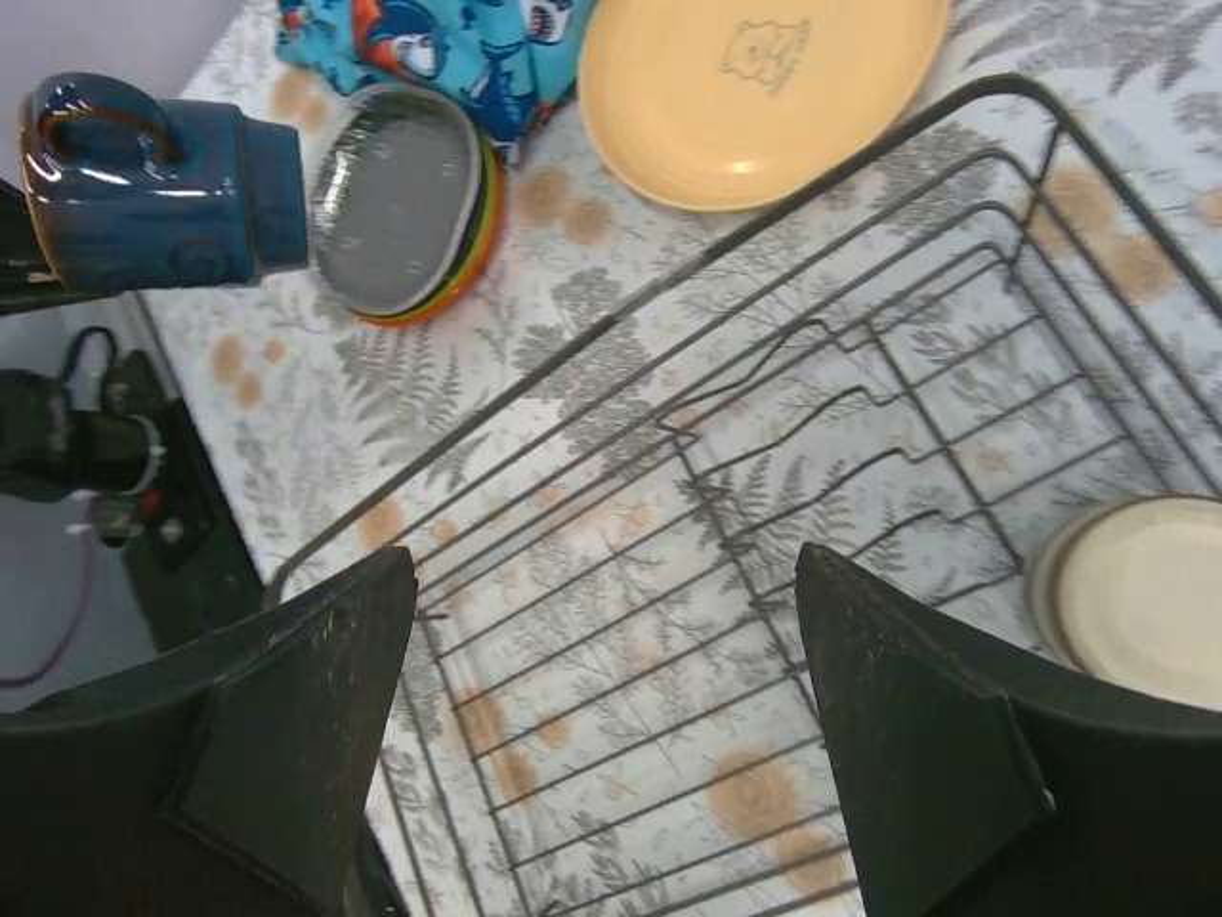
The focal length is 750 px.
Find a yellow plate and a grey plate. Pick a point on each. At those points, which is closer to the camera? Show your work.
Yellow plate: at (718, 104), depth ≈ 41.6 cm
Grey plate: at (401, 172), depth ≈ 49.4 cm
Comparison: 41.6 < 49.4
Answer: yellow plate
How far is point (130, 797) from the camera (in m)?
0.06
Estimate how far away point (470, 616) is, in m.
0.46
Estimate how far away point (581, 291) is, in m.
0.45
